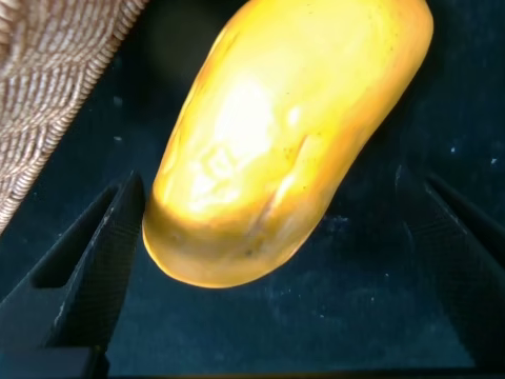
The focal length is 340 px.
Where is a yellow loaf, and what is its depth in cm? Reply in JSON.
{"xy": [312, 63], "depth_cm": 8.4}
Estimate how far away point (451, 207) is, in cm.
9.6
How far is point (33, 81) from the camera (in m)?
0.103
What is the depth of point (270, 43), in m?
0.085
